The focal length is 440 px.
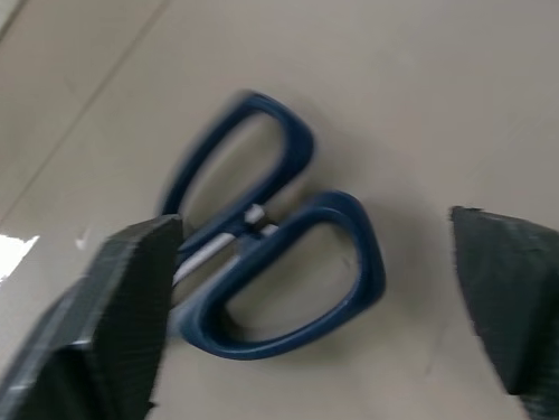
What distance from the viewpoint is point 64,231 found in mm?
215

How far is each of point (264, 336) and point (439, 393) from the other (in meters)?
0.056

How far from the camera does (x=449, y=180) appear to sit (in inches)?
4.67

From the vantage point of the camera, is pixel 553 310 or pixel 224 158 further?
pixel 224 158

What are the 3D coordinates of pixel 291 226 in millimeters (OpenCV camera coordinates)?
(4, 5, 136)

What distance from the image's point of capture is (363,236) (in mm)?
119

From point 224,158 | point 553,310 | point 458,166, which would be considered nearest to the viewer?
point 553,310

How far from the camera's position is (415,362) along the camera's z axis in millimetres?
113

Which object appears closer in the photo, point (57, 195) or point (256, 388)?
point (256, 388)

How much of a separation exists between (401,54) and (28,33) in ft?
0.742

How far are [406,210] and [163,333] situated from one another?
0.073 m

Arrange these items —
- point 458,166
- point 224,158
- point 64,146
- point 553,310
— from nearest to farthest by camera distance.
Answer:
point 553,310, point 458,166, point 224,158, point 64,146

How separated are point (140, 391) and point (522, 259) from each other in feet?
0.220

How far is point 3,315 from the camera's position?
23.5cm

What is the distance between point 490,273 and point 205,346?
0.300 ft

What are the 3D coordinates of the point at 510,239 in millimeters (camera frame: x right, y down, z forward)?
(41, 5, 78)

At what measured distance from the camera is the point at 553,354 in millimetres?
69

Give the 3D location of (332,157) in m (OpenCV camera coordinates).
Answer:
(0.017, -0.017, 0.140)

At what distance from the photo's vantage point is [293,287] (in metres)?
0.140

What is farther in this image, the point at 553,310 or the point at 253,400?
the point at 253,400

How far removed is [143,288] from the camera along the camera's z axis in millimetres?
77

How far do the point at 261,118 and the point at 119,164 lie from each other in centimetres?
7.9

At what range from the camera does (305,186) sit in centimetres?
14.3
